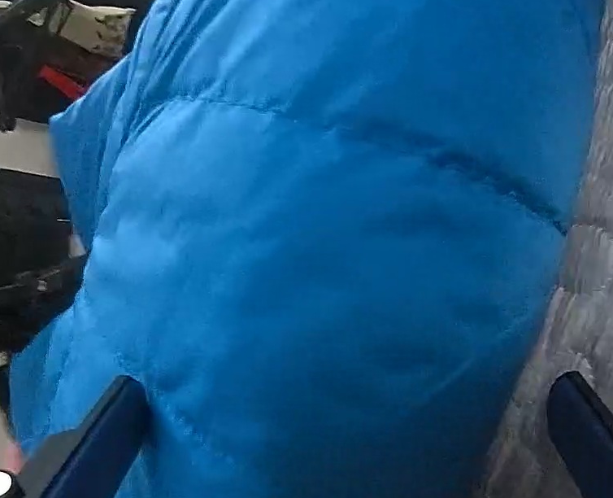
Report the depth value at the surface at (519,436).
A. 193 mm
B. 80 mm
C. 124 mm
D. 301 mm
C
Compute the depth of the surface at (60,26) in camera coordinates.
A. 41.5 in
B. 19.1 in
A
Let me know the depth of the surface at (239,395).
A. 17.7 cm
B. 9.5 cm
B
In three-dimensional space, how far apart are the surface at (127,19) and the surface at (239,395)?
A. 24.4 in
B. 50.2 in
B
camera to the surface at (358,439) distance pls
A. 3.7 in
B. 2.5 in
A
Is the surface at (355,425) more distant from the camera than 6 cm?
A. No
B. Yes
B
